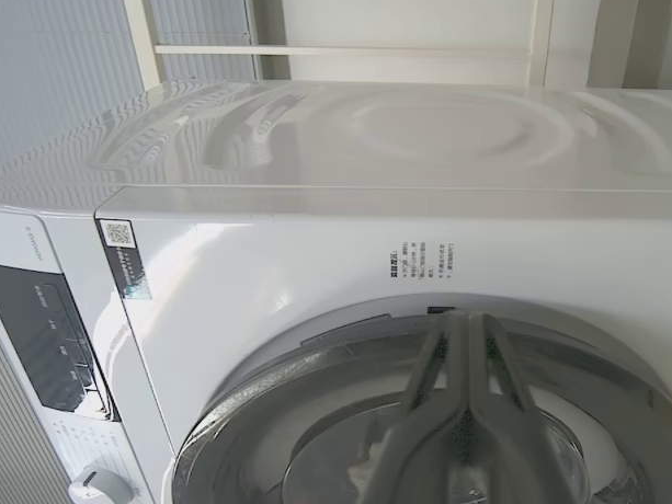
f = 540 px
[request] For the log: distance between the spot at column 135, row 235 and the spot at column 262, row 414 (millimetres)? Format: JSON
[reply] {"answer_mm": 157}
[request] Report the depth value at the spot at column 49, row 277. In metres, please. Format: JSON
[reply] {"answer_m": 0.438}
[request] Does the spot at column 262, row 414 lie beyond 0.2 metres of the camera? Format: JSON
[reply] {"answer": true}
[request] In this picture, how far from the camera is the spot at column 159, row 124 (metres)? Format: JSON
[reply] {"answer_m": 0.562}
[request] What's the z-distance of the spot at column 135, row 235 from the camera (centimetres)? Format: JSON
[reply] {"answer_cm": 39.8}
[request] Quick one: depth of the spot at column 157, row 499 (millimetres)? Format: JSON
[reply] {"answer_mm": 554}
